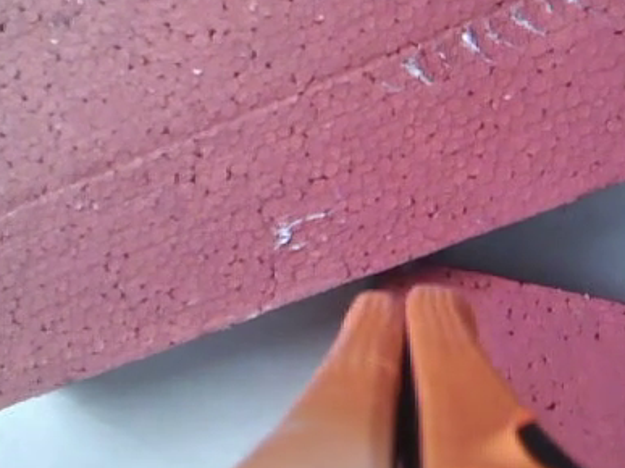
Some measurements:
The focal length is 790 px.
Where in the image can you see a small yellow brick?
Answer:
No small yellow brick in view, so I can't say.
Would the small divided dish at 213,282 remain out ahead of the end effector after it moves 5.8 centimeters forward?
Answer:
No small divided dish in view, so I can't say.
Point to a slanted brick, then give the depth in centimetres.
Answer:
285,60, 19.4 centimeters
